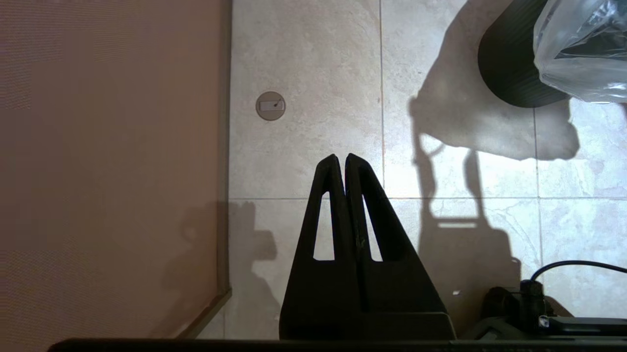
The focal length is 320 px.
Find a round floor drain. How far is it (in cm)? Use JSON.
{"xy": [271, 101], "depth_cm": 63.0}
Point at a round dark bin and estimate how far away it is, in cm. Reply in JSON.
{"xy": [510, 74], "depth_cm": 55.0}
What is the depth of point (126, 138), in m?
0.32
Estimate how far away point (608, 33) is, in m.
0.36
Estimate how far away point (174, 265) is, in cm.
42.8
